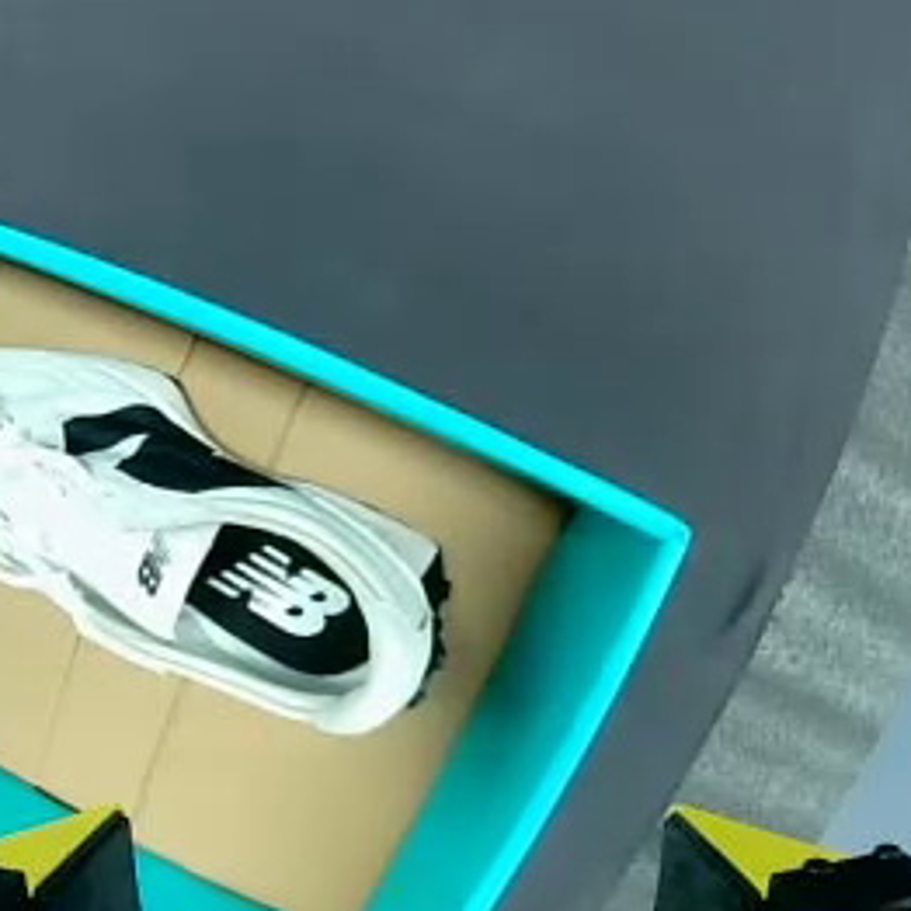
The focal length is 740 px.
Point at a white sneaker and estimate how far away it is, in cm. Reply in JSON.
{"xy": [71, 471], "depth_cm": 26.7}
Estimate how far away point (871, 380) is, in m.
0.354
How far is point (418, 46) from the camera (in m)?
0.333
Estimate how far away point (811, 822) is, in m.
0.392
